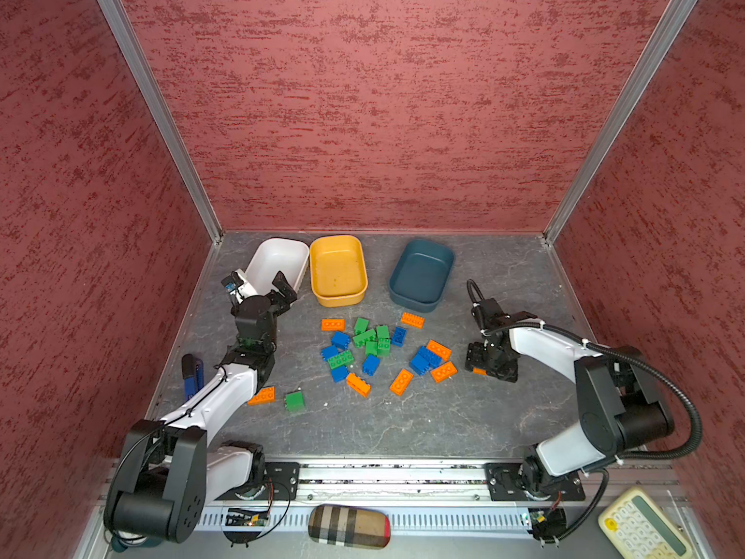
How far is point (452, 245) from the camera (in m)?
1.208
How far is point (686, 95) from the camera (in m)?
0.753
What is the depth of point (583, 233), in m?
1.105
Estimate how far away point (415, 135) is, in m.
0.977
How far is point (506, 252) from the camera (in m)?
1.190
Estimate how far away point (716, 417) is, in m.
0.679
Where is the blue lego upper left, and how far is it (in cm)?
(340, 339), 95.9 cm
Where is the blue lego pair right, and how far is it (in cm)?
(424, 360), 91.3 cm
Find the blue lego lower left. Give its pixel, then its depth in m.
(338, 375), 0.909 m
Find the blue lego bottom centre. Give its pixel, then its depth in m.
(370, 364), 0.931 m
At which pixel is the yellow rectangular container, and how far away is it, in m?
(338, 278), 1.106 m
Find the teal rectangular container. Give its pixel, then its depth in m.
(418, 278), 1.135 m
